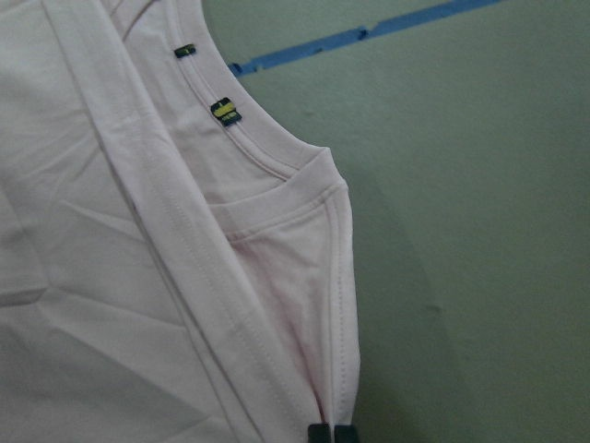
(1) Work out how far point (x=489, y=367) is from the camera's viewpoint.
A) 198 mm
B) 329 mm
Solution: A
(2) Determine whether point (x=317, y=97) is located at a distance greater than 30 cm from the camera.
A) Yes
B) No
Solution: B
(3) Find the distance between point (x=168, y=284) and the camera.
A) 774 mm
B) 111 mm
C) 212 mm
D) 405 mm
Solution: C
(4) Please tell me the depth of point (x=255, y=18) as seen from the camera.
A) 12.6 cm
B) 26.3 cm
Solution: B
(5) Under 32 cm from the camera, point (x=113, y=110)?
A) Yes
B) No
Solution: A
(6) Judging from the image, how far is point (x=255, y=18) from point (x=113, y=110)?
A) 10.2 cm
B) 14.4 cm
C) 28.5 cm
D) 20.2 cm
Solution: A
